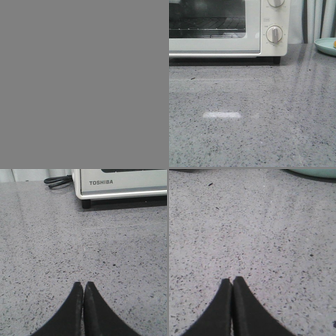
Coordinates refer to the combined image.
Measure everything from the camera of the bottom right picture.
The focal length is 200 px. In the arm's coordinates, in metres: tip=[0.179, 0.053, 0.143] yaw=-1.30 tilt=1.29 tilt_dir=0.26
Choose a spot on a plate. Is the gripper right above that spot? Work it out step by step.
Plate: at (315, 169)
Going straight down, the gripper lands at: (234, 327)
Offset right in the picture ~ 0.133 m
Offset up in the picture ~ 0.242 m
Picture right, in the arm's axes = (cos(yaw), sin(yaw)) = (cos(-1.30), sin(-1.30)) = (0.267, -0.964)
Picture up, in the arm's axes = (-sin(yaw), cos(yaw)) = (0.964, 0.267)
Move = offset right * picture right + offset up * picture up = 0.133 * (0.267, -0.964) + 0.242 * (0.964, 0.267) = (0.269, -0.064) m
New position = tip + move = (0.179, 0.053) + (0.269, -0.064) = (0.448, -0.011) m
Distance to move = sqrt(0.269**2 + (-0.064)**2) = 0.277 m
Lined up (within 0.02 m)? 0.277 >= 0.02, so no
